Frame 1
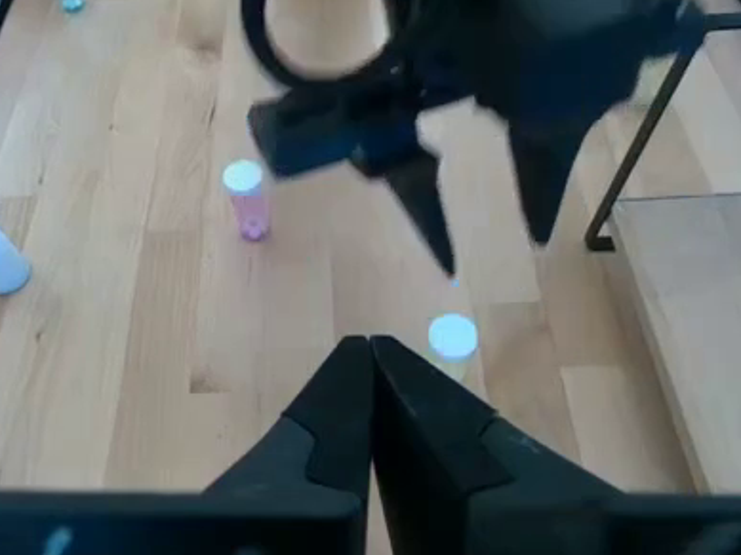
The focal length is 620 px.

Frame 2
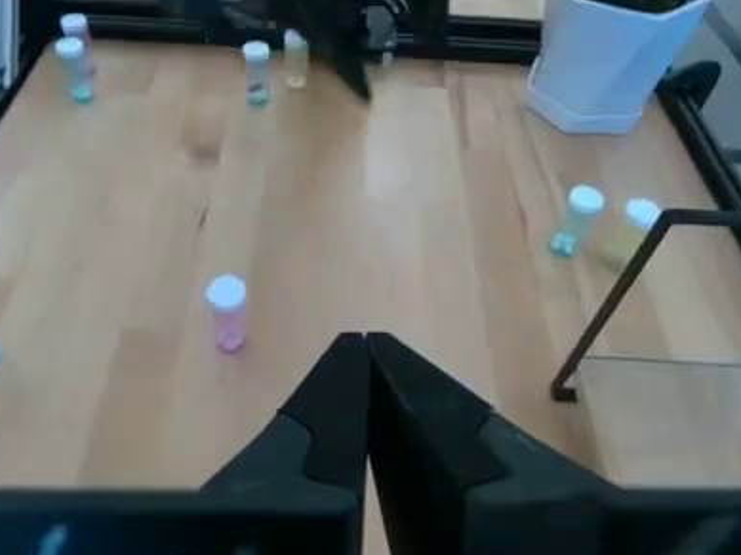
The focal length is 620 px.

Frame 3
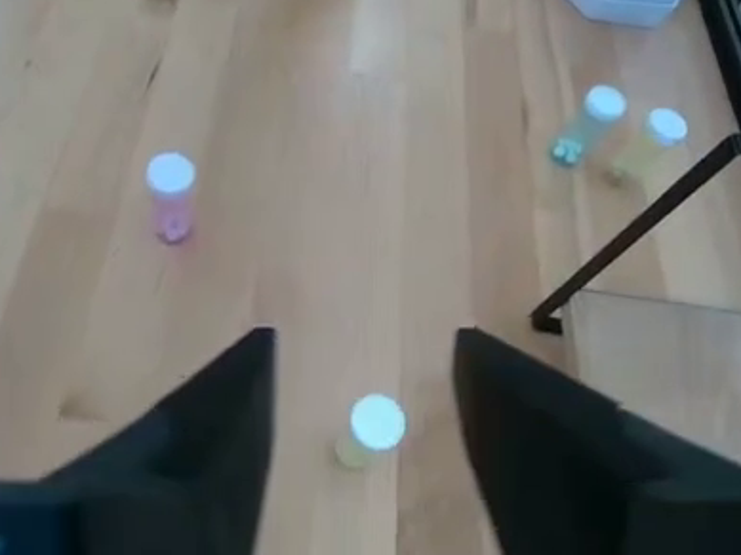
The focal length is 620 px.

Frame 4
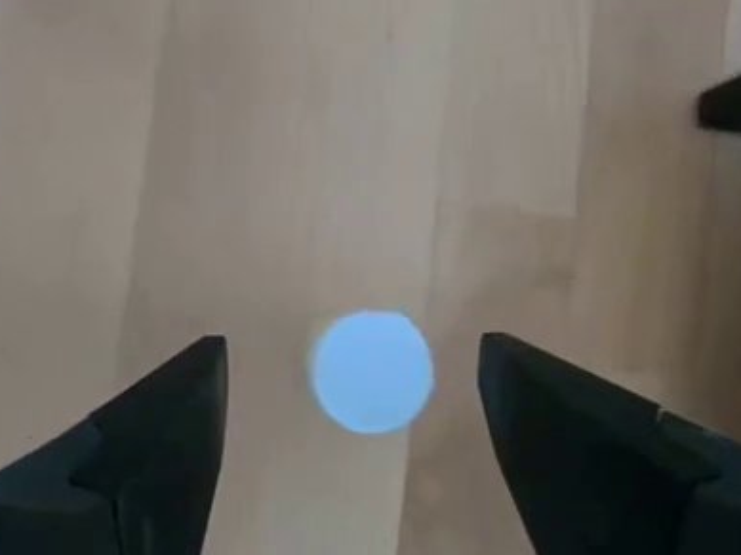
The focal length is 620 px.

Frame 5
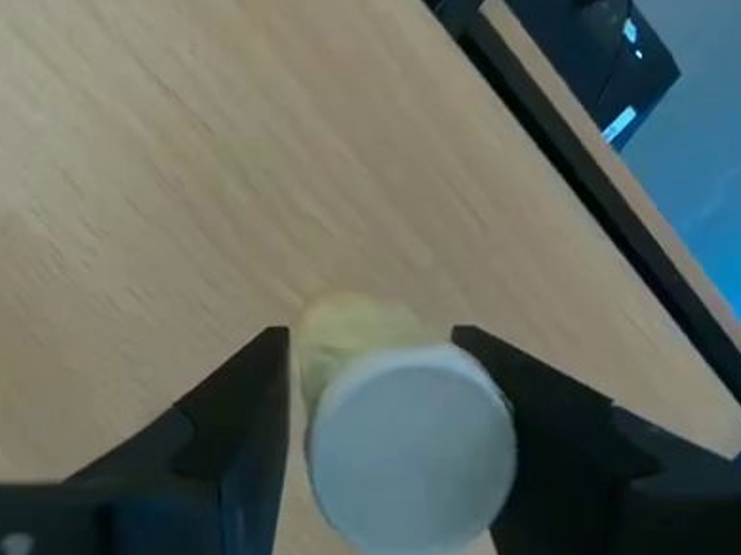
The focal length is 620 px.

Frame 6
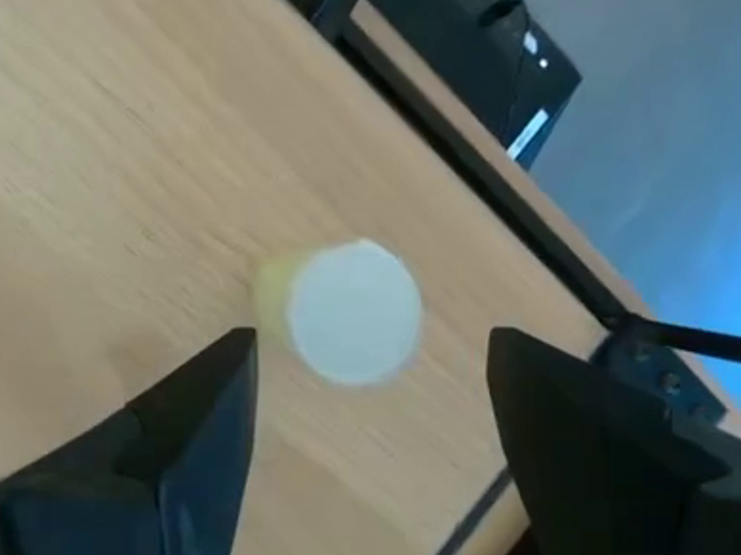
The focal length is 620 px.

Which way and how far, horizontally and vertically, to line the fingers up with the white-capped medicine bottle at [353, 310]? 0.002 metres to the left, 0.008 metres up.
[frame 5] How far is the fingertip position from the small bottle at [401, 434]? 0.036 metres.
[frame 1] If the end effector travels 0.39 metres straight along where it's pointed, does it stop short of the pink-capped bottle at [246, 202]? No.
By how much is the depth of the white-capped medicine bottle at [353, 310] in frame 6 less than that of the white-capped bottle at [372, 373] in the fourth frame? 0.021 metres.
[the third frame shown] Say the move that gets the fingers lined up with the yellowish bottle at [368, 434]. 0.019 metres to the right, 0.123 metres down.
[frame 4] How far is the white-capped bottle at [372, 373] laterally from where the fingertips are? 0.004 metres to the right.
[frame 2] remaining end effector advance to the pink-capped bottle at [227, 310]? 0.286 metres.
